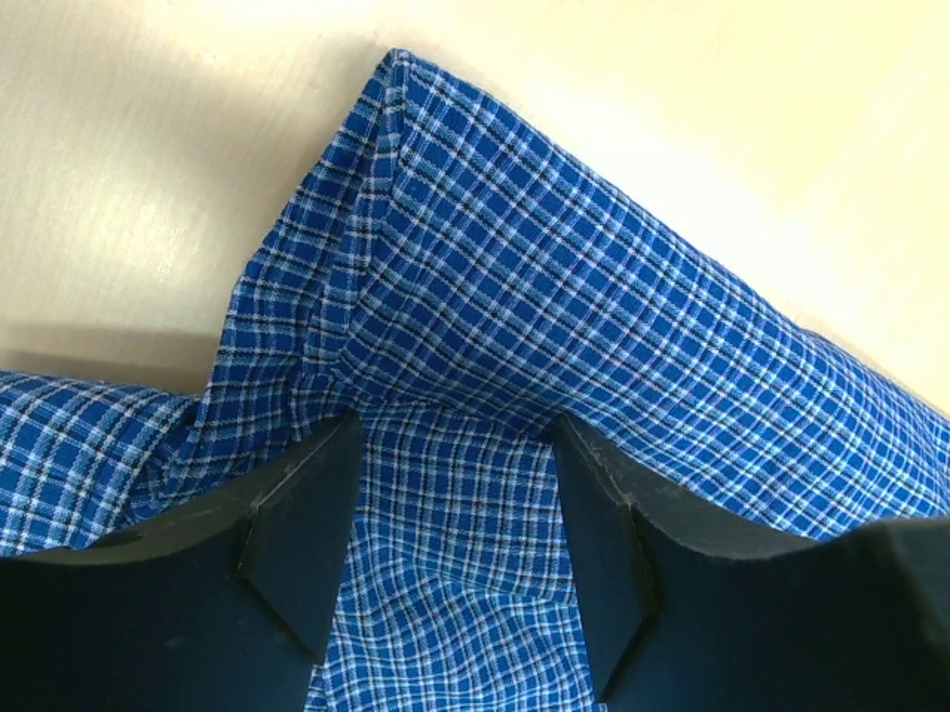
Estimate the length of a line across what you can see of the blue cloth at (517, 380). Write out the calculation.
True size ≈ 13.8 cm
Edge pixels: (329, 646), (641, 207)
Apparent size = sqrt((641 - 329)^2 + (646 - 207)^2) = 539 px
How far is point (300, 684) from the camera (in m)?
0.101
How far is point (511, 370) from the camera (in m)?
0.143
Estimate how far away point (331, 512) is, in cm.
12.1
